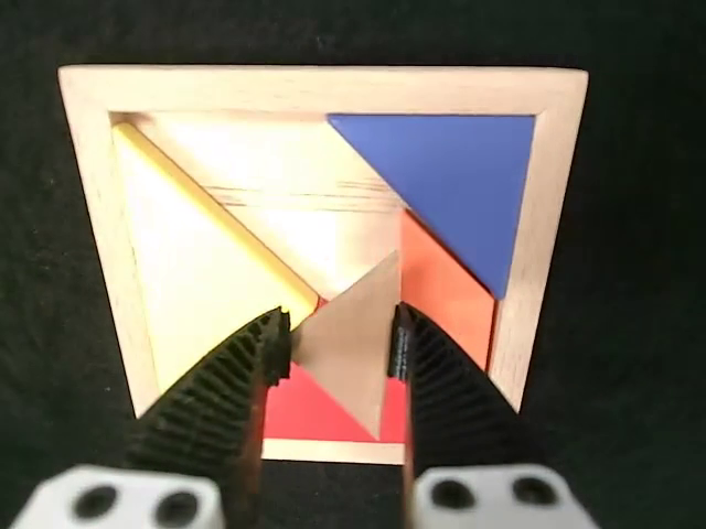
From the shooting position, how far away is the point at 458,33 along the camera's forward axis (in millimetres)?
116

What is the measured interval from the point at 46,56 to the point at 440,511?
0.442 ft

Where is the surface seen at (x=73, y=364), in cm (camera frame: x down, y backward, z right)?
(3.6, -16.6, -9.0)

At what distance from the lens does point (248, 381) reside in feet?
0.333

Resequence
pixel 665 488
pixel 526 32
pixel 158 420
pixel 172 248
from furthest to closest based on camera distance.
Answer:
pixel 665 488 > pixel 172 248 > pixel 526 32 > pixel 158 420

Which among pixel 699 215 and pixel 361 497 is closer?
pixel 699 215

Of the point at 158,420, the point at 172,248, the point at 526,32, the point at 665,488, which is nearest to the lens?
the point at 158,420

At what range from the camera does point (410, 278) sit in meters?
0.142

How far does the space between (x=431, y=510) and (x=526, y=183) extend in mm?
86

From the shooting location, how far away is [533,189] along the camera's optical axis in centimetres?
13.0

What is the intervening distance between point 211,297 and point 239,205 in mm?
31

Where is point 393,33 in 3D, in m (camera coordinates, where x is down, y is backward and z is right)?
(-0.052, -0.117, 0.011)

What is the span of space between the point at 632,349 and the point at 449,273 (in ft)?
0.202

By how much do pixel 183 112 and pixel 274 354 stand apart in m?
0.065

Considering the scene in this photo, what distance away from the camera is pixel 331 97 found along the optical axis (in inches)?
4.80

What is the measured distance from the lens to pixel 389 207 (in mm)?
135

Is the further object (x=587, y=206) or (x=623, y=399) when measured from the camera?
(x=623, y=399)

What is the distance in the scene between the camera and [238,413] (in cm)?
9.2

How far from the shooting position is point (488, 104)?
4.76 inches

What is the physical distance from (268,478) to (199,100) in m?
0.134

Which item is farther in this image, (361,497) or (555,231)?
(361,497)

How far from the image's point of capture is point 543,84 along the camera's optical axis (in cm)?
11.8

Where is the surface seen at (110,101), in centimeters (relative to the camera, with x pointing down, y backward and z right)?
(-3.9, -12.6, -5.9)
